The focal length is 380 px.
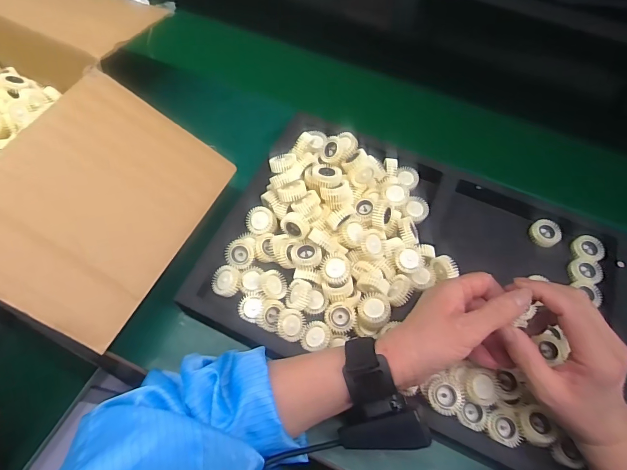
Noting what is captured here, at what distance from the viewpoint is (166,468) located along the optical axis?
0.223 meters

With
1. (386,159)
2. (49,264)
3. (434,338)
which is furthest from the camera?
(386,159)

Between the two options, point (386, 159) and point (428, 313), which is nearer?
point (428, 313)

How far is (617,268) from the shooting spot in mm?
386

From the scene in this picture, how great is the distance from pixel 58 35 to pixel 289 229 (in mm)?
454

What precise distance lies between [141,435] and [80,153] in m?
0.257

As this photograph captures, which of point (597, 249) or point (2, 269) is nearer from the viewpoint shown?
point (2, 269)

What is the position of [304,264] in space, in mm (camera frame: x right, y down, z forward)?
(-9, 30, 382)

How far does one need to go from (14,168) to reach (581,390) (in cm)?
49.0

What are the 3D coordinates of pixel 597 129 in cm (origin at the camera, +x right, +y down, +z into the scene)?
(70.3, -26.2, 94.7)

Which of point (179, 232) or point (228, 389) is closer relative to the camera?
point (228, 389)

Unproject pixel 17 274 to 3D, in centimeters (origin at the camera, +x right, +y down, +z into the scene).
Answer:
(-24.5, 3.3, 30.4)

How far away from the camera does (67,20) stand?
20.83 inches

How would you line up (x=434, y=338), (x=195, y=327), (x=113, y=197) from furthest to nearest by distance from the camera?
(x=195, y=327)
(x=113, y=197)
(x=434, y=338)

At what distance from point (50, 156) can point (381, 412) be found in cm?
36.7

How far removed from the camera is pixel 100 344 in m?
0.319

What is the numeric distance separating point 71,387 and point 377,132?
70.9 cm

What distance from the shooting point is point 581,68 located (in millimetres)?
868

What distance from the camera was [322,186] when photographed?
1.324ft

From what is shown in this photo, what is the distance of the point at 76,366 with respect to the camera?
607mm

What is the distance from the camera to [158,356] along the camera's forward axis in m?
0.375

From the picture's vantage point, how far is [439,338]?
28.4cm

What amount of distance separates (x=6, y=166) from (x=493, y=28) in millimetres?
1236
